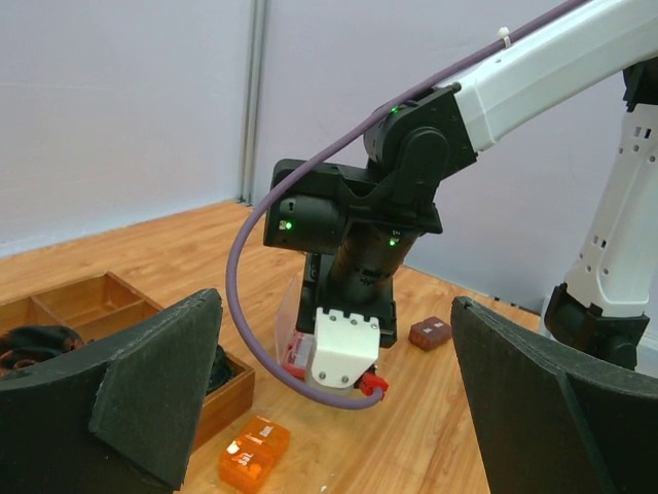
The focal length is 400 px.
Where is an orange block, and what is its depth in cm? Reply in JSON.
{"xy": [254, 452], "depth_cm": 33.3}
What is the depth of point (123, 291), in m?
0.482
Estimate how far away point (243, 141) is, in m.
0.978
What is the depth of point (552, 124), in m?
0.676
